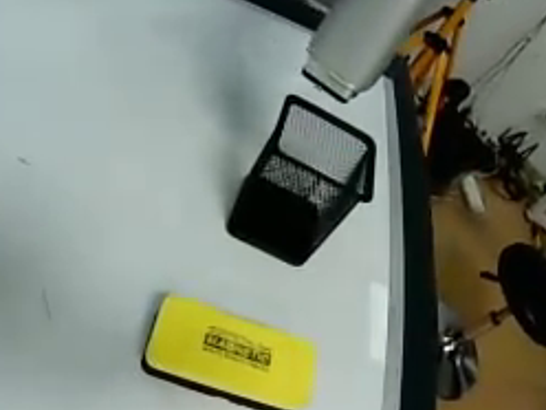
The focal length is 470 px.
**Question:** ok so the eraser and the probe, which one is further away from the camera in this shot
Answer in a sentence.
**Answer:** Seen from the camera, of the eraser and the probe the further one is the eraser.

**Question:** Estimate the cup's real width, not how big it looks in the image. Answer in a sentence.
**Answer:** The real-world width of the cup is close to 7.4 centimetres.

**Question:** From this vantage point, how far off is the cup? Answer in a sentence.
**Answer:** The depth of the cup is 30.5 centimetres.

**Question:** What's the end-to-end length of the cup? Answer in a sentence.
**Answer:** The true length of the cup, not its pixel size, is 12.1 centimetres.

